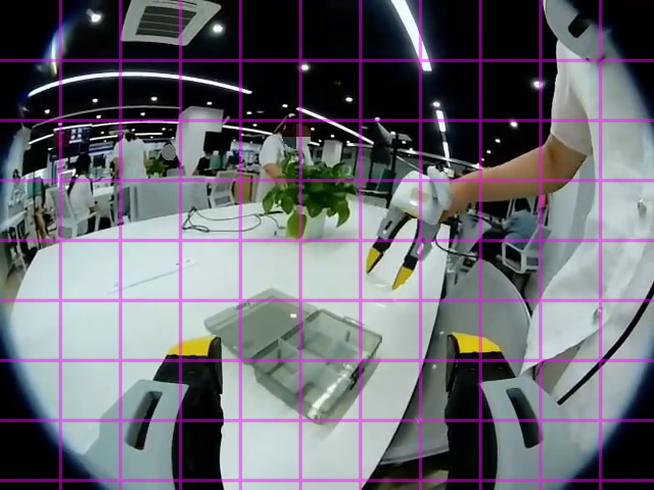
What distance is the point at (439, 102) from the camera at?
The point at (439, 102) sits about 3.119 m away.
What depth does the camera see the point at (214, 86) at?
3.143 m.
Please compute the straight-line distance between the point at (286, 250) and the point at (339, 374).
0.462 m or so.
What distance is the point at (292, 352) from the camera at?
It's 0.255 m away.
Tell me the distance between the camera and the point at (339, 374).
It's about 0.271 m away.
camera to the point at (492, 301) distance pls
It's roughly 0.298 m from the lens.
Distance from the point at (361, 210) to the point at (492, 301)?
They're about 1.303 m apart.
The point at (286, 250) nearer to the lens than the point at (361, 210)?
Yes
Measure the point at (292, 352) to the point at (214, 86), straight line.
5.168 m or so.
